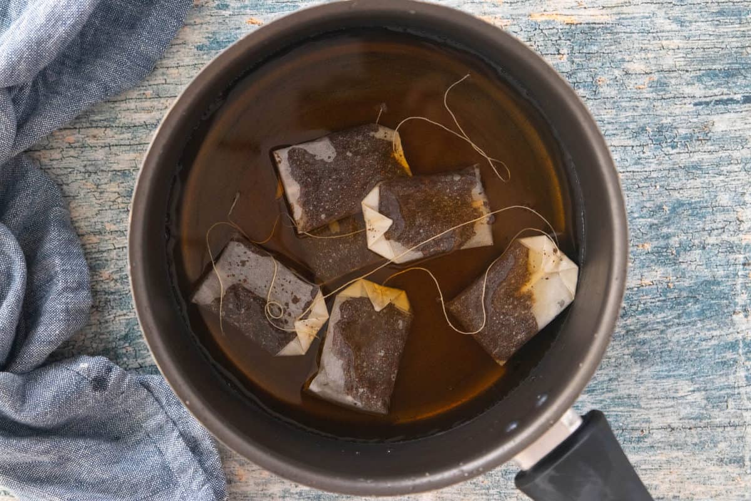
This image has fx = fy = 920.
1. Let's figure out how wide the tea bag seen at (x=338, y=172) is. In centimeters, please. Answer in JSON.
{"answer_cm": 3.9}
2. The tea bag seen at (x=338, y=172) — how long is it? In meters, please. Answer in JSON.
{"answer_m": 0.060}
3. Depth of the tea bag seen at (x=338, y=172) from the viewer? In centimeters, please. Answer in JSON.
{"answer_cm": 43.8}
